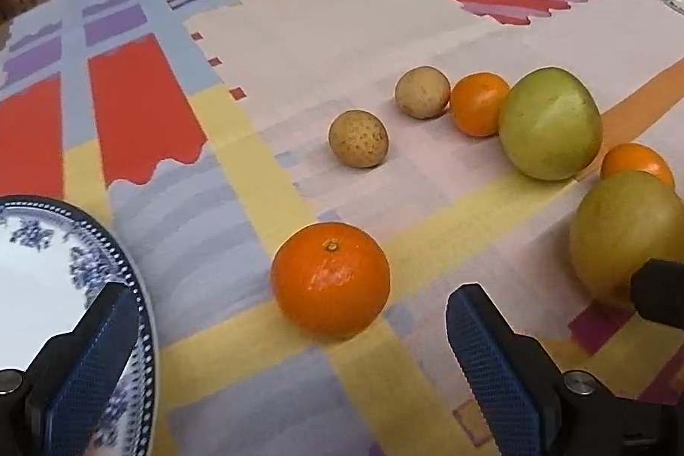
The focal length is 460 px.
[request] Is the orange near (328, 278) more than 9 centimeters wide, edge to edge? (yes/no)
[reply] No
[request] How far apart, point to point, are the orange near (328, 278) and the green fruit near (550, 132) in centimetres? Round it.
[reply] I'd say 11 centimeters.
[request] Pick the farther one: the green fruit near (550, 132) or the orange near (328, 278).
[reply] The more distant is the green fruit.
